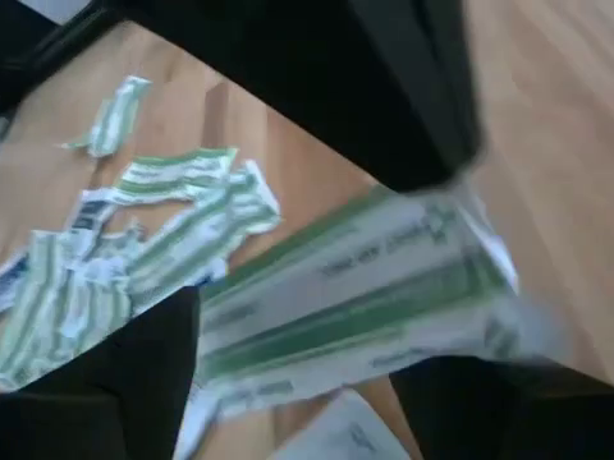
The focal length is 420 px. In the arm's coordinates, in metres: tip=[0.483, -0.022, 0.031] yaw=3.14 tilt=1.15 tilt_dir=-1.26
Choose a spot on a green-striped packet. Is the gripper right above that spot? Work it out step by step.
Green-striped packet: at (113, 125)
Where the gripper would land: (345, 345)
Gap right in the picture: about -0.150 m
Gap up in the picture: about 0.206 m
Picture right, in the arm's axes = (cos(yaw), sin(yaw)) = (cos(3.14), sin(3.14)) = (-1.000, 0.002)
Picture up, in the arm's axes = (-sin(yaw), cos(yaw)) = (-0.002, -1.000)
Move = gap right * picture right + gap up * picture up = -0.150 * (-1.000, 0.002) + 0.206 * (-0.002, -1.000) = (0.150, -0.206) m
New position = tip + move = (0.483, -0.022) + (0.150, -0.206) = (0.633, -0.228) m
Length of the move = sqrt(0.150^2 + (-0.206)^2) = 0.255 m
Lined up (within 0.02 m)? 0.255 >= 0.02, so no
